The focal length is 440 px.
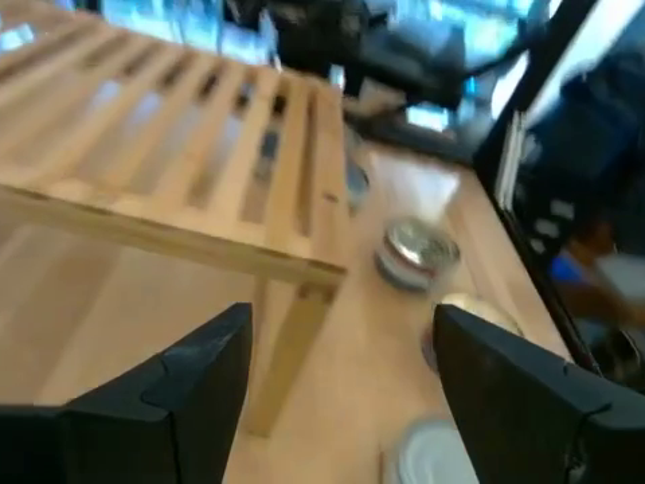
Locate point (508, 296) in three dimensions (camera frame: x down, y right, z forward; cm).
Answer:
(6.4, 21.6, 51.9)

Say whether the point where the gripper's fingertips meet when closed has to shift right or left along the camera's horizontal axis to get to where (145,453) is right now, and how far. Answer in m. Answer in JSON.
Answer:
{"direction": "left", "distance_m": 0.022}

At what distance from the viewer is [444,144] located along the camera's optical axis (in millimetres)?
791

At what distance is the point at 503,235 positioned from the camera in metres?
0.627

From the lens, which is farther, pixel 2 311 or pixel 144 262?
pixel 144 262

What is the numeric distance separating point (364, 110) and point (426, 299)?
43.9 centimetres

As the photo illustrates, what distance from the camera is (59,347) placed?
0.294 m

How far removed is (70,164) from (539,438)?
0.215 meters

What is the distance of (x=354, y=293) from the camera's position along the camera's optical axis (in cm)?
43.6

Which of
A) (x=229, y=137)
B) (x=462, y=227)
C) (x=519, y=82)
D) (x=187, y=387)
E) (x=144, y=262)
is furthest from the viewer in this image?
(x=519, y=82)

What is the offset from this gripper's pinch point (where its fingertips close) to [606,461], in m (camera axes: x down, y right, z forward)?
(0.006, 0.031, -0.056)

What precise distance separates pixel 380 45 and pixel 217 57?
803 mm

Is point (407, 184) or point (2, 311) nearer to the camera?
point (2, 311)

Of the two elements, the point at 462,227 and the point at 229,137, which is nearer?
the point at 229,137

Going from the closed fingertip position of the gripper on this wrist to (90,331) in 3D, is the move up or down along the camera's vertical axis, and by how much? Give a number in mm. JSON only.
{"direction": "down", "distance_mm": 47}

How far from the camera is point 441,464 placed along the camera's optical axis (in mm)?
311

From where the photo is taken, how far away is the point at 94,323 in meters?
0.318

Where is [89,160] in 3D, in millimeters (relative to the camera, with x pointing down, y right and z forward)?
(-42, -119, 214)

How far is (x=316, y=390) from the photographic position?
33.7cm

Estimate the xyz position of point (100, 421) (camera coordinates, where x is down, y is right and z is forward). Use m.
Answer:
(0.015, -0.019, 0.035)

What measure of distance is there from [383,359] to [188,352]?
332mm

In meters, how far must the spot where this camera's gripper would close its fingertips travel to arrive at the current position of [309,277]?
0.102

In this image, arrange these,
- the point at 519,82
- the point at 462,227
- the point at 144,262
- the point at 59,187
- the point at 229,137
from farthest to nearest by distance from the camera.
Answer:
1. the point at 519,82
2. the point at 462,227
3. the point at 144,262
4. the point at 229,137
5. the point at 59,187

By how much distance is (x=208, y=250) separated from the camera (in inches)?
7.88

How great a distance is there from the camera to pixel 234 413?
8.6 cm

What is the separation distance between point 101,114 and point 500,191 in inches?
24.43
